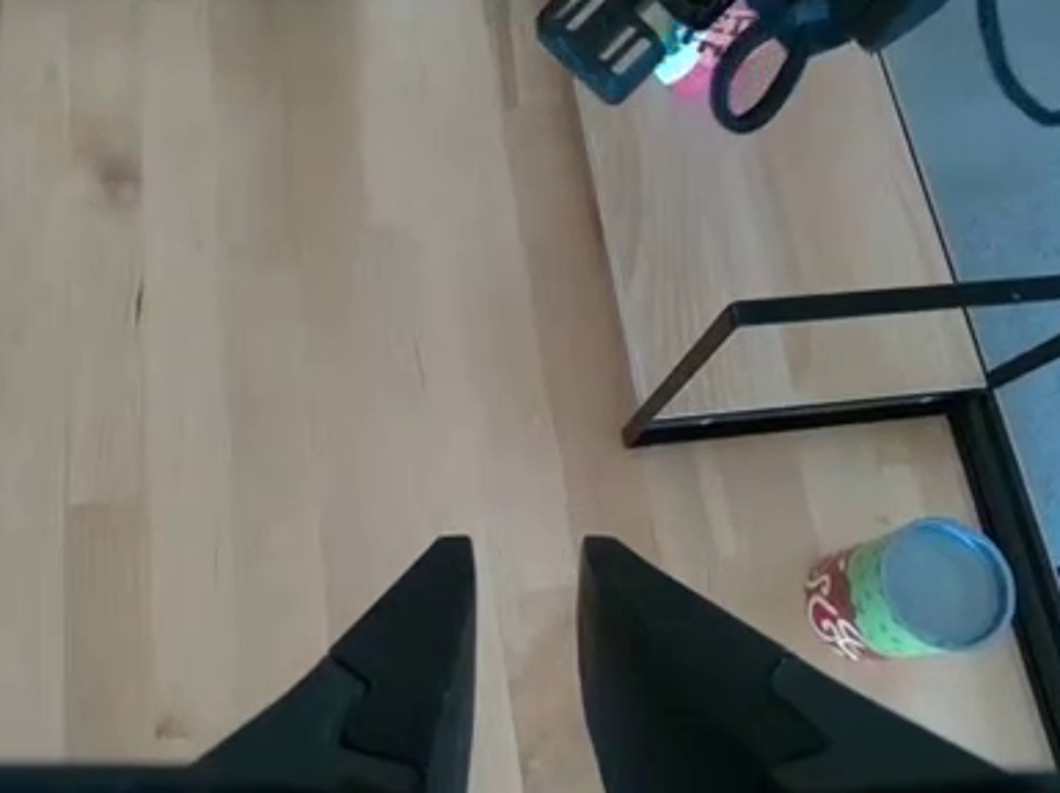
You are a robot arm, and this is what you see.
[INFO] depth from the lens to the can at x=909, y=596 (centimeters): 42.4
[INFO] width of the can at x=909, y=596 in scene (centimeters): 6.1
